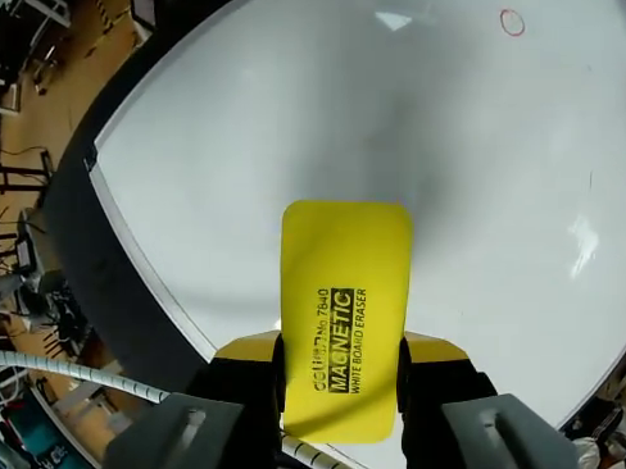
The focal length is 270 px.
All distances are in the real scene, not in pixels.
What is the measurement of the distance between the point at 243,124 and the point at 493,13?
0.231 m

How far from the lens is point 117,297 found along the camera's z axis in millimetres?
197

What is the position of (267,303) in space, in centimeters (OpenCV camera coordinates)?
(-3.1, 4.6, 17.8)

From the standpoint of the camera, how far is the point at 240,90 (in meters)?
0.165

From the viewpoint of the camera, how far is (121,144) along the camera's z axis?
0.595ft

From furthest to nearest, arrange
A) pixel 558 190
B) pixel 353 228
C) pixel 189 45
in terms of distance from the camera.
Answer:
1. pixel 189 45
2. pixel 558 190
3. pixel 353 228

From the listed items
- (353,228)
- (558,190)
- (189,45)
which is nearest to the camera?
(353,228)

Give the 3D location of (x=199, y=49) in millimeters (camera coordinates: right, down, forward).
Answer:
(-96, -145, 166)

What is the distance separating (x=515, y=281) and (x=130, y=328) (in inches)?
12.82

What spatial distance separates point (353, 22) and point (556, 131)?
0.183 metres

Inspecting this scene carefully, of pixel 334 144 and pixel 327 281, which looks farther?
pixel 334 144

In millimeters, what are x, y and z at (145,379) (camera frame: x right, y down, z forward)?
(-173, 148, 206)

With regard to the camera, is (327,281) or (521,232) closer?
(327,281)

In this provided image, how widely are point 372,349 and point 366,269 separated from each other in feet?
0.096

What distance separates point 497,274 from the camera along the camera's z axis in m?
0.158

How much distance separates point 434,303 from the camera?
6.51 inches

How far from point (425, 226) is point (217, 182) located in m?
0.140

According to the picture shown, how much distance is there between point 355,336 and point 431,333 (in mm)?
110

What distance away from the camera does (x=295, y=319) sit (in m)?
0.090

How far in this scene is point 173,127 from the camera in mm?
174

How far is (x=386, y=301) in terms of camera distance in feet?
0.286

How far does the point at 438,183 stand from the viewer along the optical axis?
0.157 metres

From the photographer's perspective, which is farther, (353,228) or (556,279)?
(556,279)
